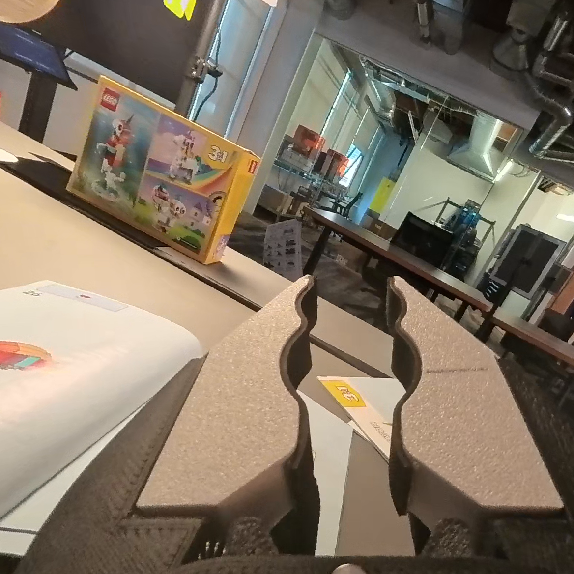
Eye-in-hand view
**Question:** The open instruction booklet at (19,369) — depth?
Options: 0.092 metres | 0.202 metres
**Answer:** 0.202 metres

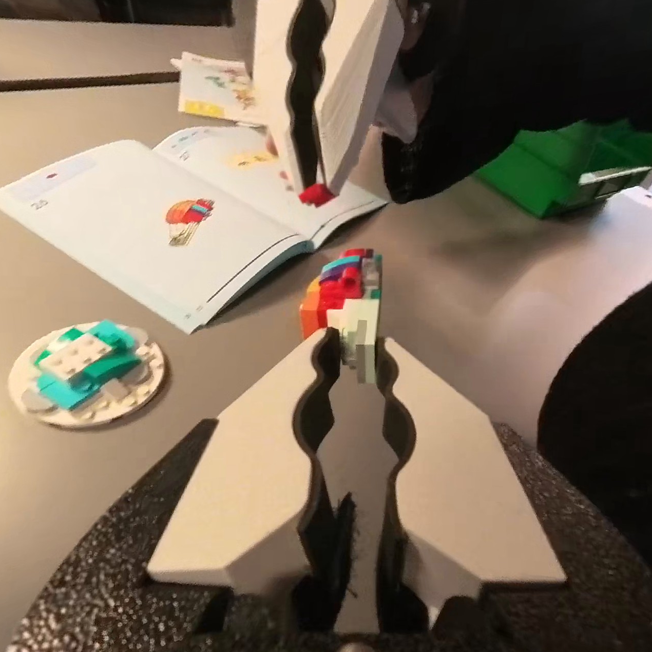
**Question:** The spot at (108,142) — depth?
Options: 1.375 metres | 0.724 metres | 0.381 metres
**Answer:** 0.381 metres

